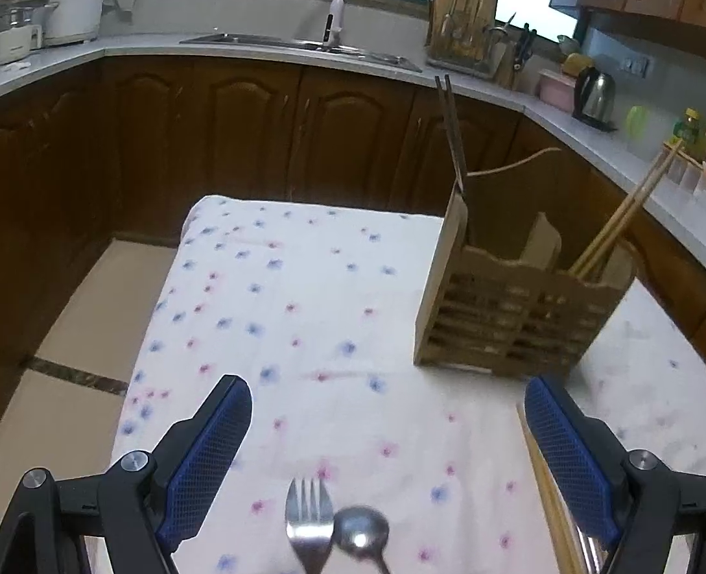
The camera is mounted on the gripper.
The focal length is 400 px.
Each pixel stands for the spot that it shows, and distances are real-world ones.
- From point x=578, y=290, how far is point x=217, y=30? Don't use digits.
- one hundred seventy-six centimetres
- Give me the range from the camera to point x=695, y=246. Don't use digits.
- forty-seven centimetres
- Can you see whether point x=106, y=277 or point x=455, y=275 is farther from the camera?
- point x=106, y=277
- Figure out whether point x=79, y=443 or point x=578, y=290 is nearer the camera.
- point x=578, y=290
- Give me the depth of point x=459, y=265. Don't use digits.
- twenty-six centimetres
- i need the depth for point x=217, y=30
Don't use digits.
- one hundred forty centimetres
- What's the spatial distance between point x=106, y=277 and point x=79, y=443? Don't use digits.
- sixty-seven centimetres
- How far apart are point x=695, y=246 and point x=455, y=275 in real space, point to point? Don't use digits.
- fifty-two centimetres
